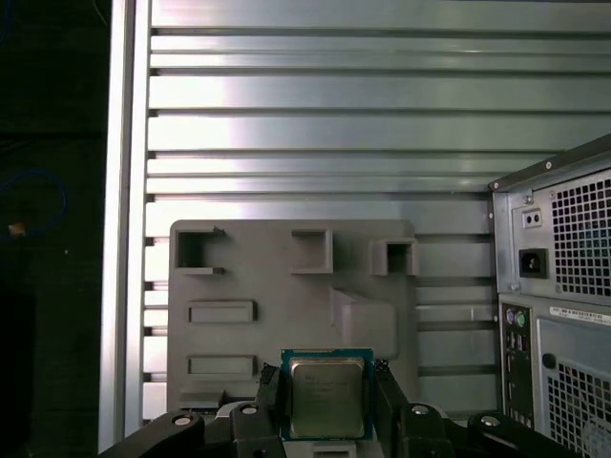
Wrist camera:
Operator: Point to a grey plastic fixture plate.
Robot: (286, 285)
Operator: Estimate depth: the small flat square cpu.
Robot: Approx. 147 mm
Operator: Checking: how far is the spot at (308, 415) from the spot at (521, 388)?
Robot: Approx. 239 mm
